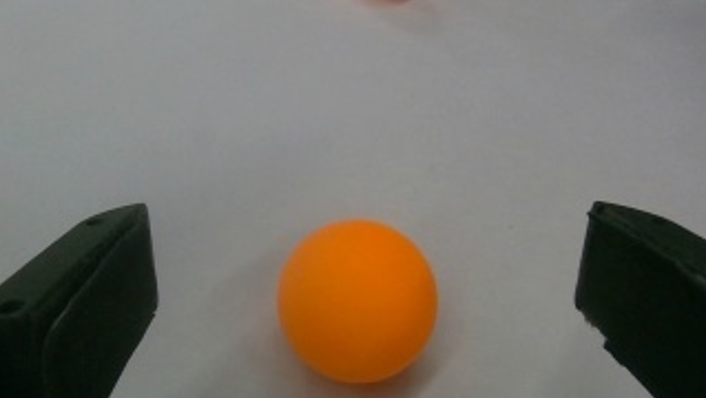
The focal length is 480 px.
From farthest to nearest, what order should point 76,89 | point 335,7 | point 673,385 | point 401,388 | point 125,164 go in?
point 335,7 > point 76,89 > point 125,164 > point 401,388 > point 673,385

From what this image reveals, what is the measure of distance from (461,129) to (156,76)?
0.135m

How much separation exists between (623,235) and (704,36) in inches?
11.57

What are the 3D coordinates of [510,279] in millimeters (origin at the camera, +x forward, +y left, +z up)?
(161, -51, -26)

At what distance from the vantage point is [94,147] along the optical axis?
0.562 feet

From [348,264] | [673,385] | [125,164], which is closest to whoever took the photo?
[673,385]

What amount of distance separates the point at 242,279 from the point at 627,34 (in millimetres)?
271

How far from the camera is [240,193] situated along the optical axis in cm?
16.7

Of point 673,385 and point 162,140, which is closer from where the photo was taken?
point 673,385

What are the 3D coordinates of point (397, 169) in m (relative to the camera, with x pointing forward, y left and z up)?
(0.188, -0.017, 0.012)

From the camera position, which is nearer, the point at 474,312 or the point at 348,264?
the point at 348,264

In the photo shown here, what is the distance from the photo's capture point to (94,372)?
0.068 m

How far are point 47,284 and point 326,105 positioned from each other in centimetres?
15.7

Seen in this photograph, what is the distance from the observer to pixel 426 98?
0.724ft

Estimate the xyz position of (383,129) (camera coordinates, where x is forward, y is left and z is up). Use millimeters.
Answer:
(202, -12, 29)

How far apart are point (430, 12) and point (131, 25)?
0.162m

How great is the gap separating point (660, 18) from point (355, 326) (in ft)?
1.022

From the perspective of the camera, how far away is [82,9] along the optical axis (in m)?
0.230

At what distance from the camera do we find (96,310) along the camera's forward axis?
0.069 meters

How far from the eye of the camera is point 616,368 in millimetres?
146

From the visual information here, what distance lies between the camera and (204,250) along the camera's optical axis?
0.150m

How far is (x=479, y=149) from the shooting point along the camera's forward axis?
0.203 m

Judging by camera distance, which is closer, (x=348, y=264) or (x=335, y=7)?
(x=348, y=264)
